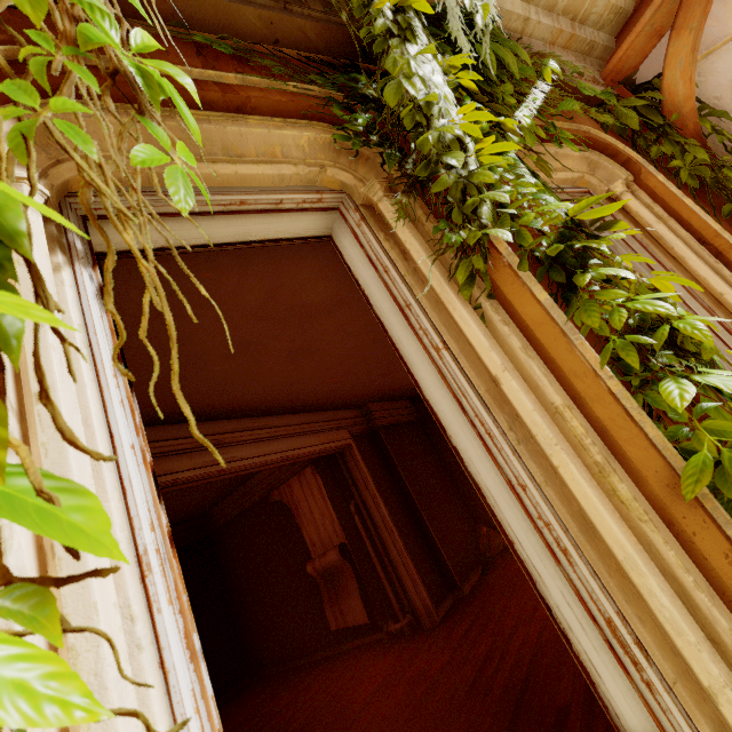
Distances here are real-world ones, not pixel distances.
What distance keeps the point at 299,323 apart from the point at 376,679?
4.86 metres

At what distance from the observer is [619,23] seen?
3090mm

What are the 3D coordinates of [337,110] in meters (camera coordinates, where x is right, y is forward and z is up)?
(-0.13, 1.64, 1.15)

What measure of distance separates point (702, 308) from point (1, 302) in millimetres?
3399

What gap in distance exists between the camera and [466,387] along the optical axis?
4.62 ft

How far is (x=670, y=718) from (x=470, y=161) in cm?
200

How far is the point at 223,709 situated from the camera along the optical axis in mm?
7270

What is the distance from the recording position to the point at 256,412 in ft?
17.6

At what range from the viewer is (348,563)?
22.2 feet

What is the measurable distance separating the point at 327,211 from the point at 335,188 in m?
0.12

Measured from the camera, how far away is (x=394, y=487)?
710 cm

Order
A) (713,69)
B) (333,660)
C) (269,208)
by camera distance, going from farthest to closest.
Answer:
1. (333,660)
2. (713,69)
3. (269,208)

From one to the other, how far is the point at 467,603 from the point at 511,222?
6319 mm

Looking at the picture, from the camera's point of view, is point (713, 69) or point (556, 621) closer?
point (556, 621)

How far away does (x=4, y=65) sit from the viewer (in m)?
0.61

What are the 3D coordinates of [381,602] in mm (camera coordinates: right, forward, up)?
(275, 6523, -4210)

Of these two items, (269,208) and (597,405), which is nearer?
(597,405)

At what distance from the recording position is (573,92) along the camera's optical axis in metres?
2.85

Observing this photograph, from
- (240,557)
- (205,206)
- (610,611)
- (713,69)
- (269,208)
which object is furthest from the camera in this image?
(240,557)

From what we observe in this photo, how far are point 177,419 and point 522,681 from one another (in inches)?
175

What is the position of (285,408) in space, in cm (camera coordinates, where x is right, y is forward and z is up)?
(-127, 577, -68)

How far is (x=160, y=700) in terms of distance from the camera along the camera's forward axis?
2.34 feet
